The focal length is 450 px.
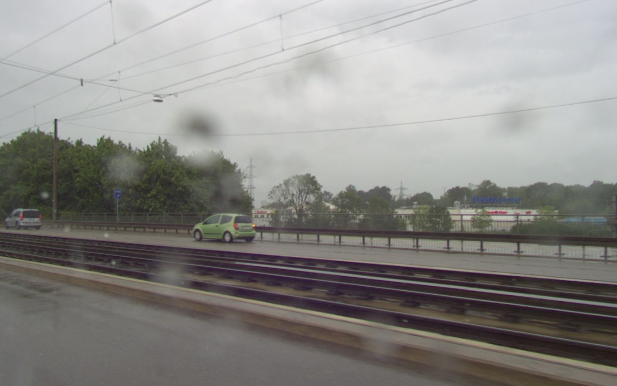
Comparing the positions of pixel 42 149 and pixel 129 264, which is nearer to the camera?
pixel 129 264

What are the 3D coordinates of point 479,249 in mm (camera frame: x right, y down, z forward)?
(6713, 2153, 18287)

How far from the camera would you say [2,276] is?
982 centimetres

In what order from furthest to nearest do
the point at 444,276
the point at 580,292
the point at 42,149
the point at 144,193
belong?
the point at 42,149
the point at 144,193
the point at 444,276
the point at 580,292

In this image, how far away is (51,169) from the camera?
55848mm

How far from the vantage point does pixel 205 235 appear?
910 inches

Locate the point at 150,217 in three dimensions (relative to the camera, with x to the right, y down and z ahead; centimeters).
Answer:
(-1551, 239, 4342)

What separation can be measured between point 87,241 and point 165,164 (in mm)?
27501

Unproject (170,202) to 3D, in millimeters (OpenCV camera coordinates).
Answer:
(-13714, 892, 44139)

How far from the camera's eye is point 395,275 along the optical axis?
425 inches

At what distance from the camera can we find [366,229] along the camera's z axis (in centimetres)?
2521

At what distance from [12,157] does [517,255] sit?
221 ft

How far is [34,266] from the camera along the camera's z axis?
10.2 meters

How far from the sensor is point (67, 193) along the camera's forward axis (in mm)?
50804

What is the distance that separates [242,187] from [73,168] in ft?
86.2

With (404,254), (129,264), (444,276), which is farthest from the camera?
(404,254)

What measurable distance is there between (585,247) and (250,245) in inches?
554

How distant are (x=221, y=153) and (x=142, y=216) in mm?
30464

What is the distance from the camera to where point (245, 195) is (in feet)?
231

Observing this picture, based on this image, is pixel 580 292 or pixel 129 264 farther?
pixel 129 264

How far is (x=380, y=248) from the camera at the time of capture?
19873 mm

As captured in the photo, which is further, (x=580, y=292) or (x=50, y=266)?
(x=50, y=266)

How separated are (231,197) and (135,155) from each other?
19.3 metres
